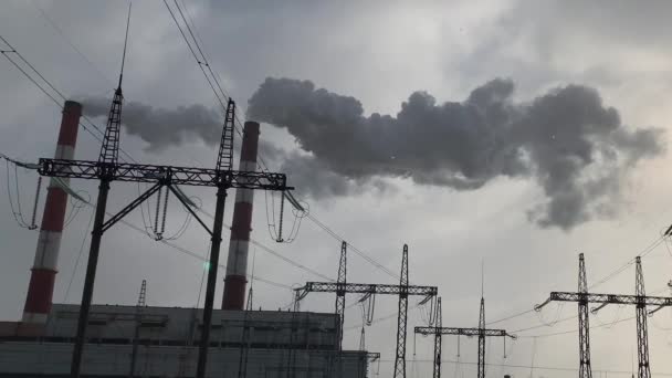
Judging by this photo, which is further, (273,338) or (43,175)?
(273,338)

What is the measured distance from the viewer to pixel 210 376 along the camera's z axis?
193 feet

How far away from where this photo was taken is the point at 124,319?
65.6m

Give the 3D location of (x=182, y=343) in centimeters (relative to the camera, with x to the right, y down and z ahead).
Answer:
(-1386, 1396, 6756)

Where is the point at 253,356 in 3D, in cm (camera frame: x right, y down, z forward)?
(-671, 1364, 6075)

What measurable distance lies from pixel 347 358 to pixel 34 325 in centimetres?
2645

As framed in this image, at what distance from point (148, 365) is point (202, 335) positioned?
33.7 meters

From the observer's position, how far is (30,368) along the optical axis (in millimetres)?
59281

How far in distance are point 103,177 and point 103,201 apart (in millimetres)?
1358

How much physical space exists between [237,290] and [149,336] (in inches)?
393

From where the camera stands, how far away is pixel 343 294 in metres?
61.4

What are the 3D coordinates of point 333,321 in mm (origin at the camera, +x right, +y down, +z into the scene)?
(-253, 12106, 68375)

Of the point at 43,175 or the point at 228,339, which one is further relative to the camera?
the point at 228,339

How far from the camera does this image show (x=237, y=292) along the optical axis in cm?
6372

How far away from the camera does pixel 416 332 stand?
7362 centimetres

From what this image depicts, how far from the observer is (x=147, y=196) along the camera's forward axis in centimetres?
3159

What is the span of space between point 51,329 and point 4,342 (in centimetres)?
733

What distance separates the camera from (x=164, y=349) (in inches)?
2365

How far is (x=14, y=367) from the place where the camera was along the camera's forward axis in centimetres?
5938

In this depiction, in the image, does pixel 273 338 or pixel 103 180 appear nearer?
pixel 103 180

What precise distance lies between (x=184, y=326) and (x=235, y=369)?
10592 mm
